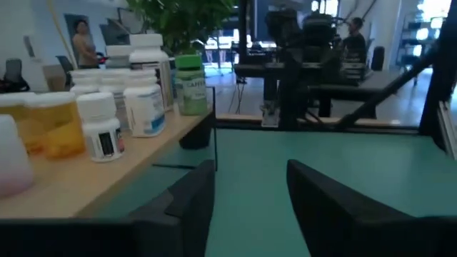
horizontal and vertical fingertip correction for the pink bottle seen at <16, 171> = 183 millimeters to the left, then 39 millimeters down.
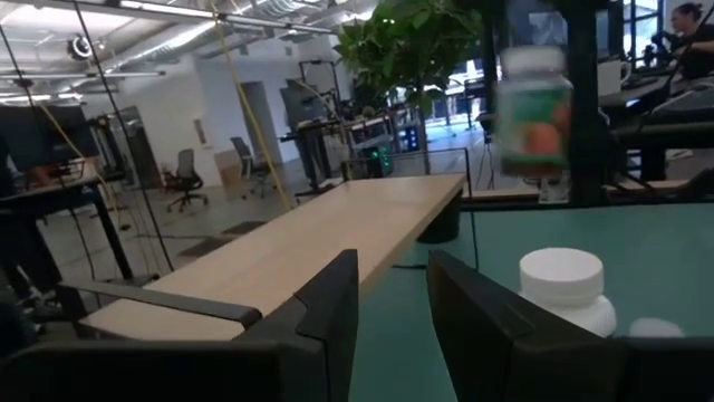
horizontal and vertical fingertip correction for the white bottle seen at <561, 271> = 121 millimeters to the right, then 66 millimeters down.
